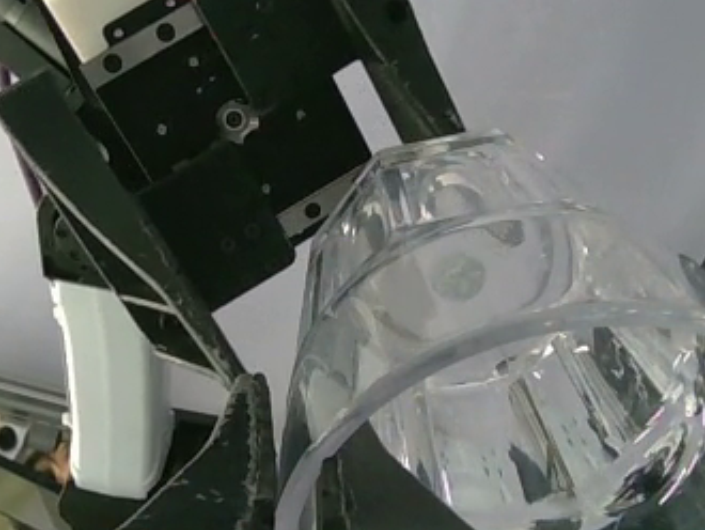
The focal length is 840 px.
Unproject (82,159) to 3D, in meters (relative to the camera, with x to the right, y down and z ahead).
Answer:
(-0.081, -0.031, 0.246)

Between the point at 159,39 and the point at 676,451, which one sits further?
the point at 159,39

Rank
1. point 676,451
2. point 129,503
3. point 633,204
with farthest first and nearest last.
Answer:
point 633,204 > point 129,503 > point 676,451

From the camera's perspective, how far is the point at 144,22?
0.897ft

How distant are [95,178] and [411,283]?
155mm

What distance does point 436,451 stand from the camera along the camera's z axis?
15.8cm

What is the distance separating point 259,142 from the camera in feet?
0.95

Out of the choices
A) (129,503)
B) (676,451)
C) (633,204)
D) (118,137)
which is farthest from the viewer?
(633,204)

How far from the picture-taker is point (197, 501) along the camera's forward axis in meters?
0.09

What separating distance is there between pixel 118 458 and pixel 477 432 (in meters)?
0.39

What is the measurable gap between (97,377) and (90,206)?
0.776ft

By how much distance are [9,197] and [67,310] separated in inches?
16.51

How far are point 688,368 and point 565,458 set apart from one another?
2.7cm

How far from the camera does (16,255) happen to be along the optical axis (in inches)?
31.98

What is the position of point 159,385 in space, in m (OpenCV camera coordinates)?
(-0.111, 0.069, 0.472)

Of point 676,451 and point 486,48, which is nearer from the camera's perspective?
point 676,451

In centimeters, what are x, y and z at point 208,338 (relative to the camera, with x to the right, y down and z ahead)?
(-3.9, 2.0, 22.6)

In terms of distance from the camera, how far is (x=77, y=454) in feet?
1.63

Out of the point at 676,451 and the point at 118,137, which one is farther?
the point at 118,137

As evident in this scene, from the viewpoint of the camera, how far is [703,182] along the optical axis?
77.6 cm

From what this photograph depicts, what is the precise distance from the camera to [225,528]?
79mm

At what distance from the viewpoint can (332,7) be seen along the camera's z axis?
0.27 meters

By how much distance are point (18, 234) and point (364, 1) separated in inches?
25.22
